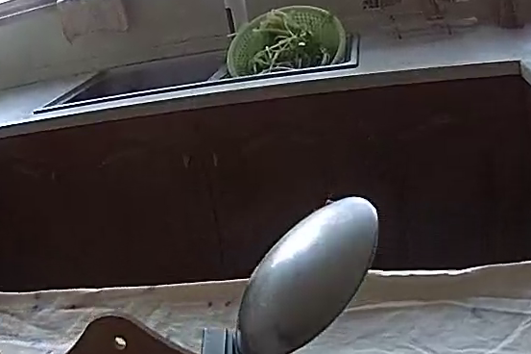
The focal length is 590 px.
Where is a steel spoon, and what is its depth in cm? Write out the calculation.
Pixel: (308, 280)
Endpoints: (239, 348), (376, 210)
Span in pixels = sqrt((376 - 239)**2 + (348 - 210)**2) = 194 px
Real span ~ 3.7 cm
Distance = focal length * real span / span in pixels = 590 * 3.7 / 194 = 11.3 cm
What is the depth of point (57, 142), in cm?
138.7
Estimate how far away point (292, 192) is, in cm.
131.8
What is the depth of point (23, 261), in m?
1.555
